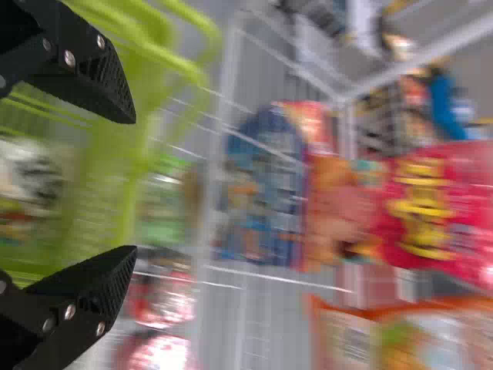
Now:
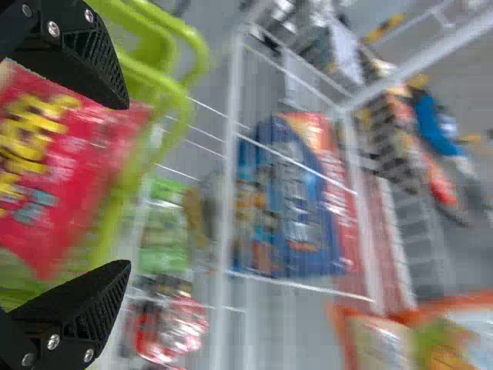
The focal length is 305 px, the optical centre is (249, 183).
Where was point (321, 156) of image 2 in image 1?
[315, 148]
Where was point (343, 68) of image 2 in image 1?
[358, 41]
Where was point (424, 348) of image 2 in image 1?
[386, 346]
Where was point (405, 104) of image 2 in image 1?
[418, 85]
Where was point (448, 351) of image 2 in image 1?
[407, 351]
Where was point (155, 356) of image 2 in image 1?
[150, 322]
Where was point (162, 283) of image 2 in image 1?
[163, 256]
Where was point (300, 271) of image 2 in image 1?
[285, 260]
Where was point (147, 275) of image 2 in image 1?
[146, 247]
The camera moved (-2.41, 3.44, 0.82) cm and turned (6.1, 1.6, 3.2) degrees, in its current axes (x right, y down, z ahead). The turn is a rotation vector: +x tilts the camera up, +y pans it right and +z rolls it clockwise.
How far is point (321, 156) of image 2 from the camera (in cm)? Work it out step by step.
In image 1: (315, 148)
Lens distortion: small
With the camera's turn undone = (315, 148) rotated by (-6.1, -1.6, -3.2) degrees = (305, 177)
Shift in y = 177 - 156 = 21 px
Pixels from centre = 177 - 183 = -6 px
Depth = (focal length · move down - pixels from centre · move ahead) / shift = (305 · 3.44 - (-6) · 0.82) / 21 = (1049.2 - (-4.92)) / 21 = 1054.12 / 21 = 50.2 cm
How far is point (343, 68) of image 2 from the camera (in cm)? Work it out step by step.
In image 1: (358, 41)
Lens distortion: small
With the camera's turn undone = (358, 41) rotated by (-6.1, -1.6, -3.2) degrees = (337, 75)
Shift in y = 75 - 68 = 7 px, too small to triangulate
Estimated depth ≈ 192.5 cm
